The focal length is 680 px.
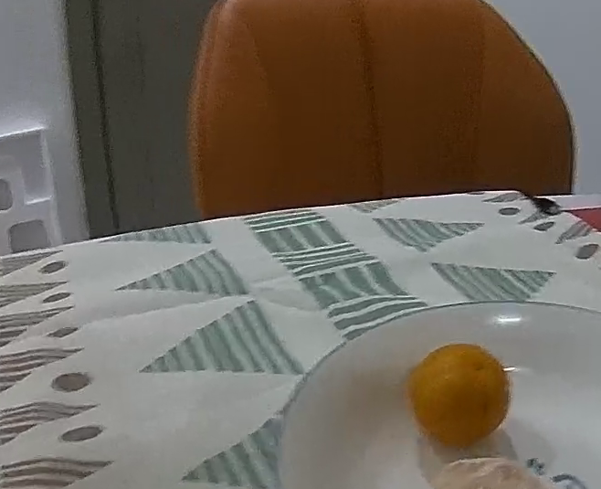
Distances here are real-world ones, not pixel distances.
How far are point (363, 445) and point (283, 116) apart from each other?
1.653 ft

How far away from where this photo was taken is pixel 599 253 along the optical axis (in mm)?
417

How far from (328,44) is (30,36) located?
3.316ft

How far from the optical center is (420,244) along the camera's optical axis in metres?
0.443

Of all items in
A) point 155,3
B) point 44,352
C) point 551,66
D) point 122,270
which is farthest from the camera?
point 155,3

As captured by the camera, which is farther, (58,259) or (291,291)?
(58,259)

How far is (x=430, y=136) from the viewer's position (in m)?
0.805

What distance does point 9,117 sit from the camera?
151.4cm

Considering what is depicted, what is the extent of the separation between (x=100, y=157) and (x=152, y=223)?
222 mm

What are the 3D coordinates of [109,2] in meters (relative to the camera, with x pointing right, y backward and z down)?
(-0.449, -1.487, -0.578)

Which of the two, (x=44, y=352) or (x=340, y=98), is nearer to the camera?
(x=44, y=352)

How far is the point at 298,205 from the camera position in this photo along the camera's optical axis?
27.94 inches

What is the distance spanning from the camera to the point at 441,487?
237mm

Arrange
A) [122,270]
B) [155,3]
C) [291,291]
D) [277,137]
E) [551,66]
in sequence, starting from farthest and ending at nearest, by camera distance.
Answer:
[155,3] → [551,66] → [277,137] → [122,270] → [291,291]

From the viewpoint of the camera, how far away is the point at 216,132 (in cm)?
64.4

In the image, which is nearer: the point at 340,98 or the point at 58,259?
the point at 58,259

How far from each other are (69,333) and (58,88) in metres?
1.329

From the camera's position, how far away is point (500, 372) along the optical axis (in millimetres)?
264

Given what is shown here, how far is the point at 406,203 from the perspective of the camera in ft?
1.717

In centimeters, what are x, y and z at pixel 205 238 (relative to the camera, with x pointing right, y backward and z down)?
(-6.5, -46.9, -0.5)

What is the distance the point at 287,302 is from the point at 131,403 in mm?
112

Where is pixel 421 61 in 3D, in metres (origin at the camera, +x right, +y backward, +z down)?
(0.141, -0.790, -0.222)

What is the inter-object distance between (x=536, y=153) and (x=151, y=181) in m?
1.106
